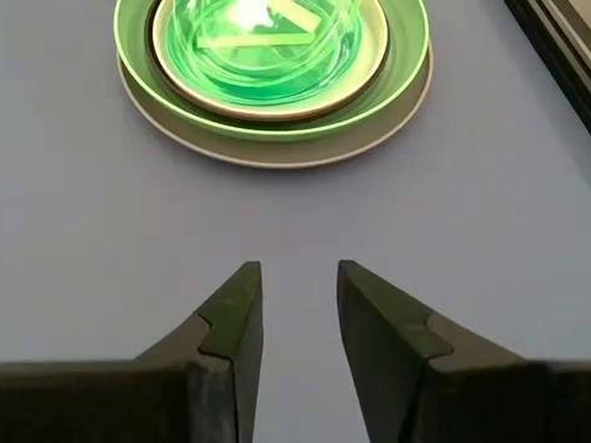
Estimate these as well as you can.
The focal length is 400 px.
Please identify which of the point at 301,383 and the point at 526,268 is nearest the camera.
It looks like the point at 301,383 is nearer.

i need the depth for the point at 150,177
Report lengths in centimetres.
29.3 centimeters.

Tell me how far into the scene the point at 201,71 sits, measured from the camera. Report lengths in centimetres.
It's 30.5 centimeters away.

